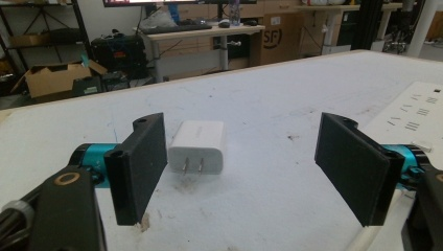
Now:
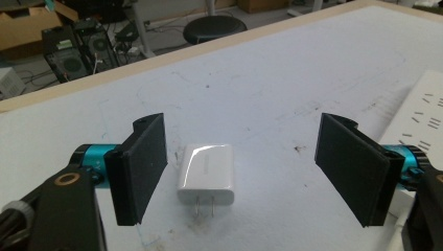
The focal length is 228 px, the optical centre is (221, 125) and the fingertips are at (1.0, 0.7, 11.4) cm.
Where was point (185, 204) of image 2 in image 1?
[175, 170]
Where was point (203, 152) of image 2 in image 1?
[197, 123]
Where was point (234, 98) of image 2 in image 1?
[234, 104]
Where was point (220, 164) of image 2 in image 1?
[212, 132]
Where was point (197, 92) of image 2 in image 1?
[201, 99]
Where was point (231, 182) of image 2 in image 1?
[221, 146]
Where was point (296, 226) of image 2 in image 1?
[285, 192]
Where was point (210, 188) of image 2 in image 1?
[199, 146]
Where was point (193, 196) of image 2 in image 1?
[183, 157]
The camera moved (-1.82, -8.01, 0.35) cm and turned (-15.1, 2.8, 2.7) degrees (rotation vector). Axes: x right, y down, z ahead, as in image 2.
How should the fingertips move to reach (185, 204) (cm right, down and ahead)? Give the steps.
Match in image 1: (175, 170)
Lens distortion: small
Corrected for the turn = (175, 170) rotated by (15.1, -2.8, -2.7) degrees = (165, 112)
Parallax in y = 112 - 204 = -92 px
Pixels from centre = 112 - 125 = -13 px
Depth = (focal length × move down - pixels from centre × move ahead) / parallax = (228 × (-8.01) - (-13) × 0.35) / (-92) = (-1826.28 - (-4.55)) / (-92) = -1821.73 / (-92) = 19.8 cm
Right of the camera = (x - centre x) × depth / focal length = (185 - 221) × 19.8 / 228 = -3.1 cm
Down from the camera = (y - centre y) × depth / focal length = (204 - 125) × 19.8 / 228 = 6.9 cm
Offset = (right, down, depth) - fingertips = (-3.1, 6.9, 19.8) - (1.0, 0.7, 11.4) = (-4.1, 6.2, 8.4) cm
Between the fingers? no
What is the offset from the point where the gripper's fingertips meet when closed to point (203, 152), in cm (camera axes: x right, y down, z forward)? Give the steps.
Match in image 1: (197, 123)
Lens distortion: small
Corrected for the turn = (197, 123) rotated by (15.1, -2.8, -2.7) degrees = (183, 63)
Parallax in y = 63 - 152 = -89 px
Pixels from centre = 63 - 125 = -62 px
Depth = (focal length × move down - pixels from centre × move ahead) / parallax = (228 × (-8.01) - (-62) × 0.35) / (-89) = (-1826.28 - (-21.7)) / (-89) = -1804.58 / (-89) = 20.3 cm
Right of the camera = (x - centre x) × depth / focal length = (203 - 221) × 20.3 / 228 = -1.6 cm
Down from the camera = (y - centre y) × depth / focal length = (152 - 125) × 20.3 / 228 = 2.4 cm
Offset = (right, down, depth) - fingertips = (-1.6, 2.4, 20.3) - (1.0, 0.7, 11.4) = (-2.6, 1.7, 8.9) cm
Between the fingers? no
